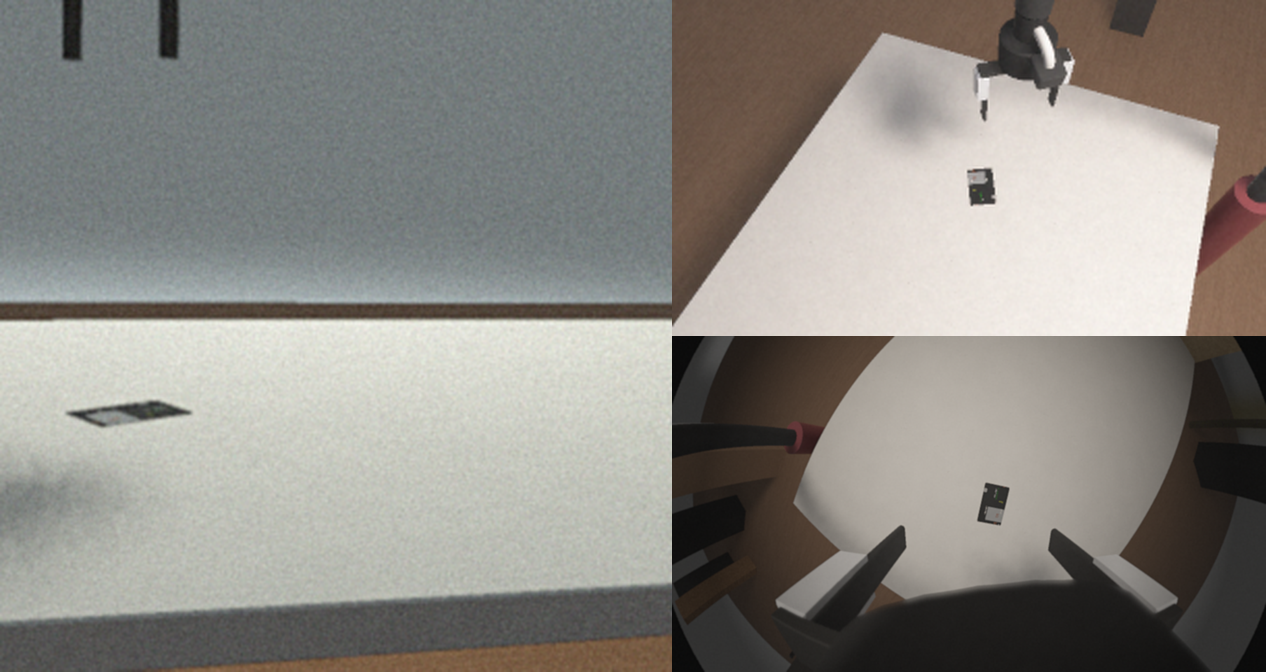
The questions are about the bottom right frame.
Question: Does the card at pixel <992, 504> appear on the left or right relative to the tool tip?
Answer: Confirmed: right.

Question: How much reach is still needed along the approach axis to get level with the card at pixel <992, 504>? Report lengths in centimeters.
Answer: 27.4 centimeters more.

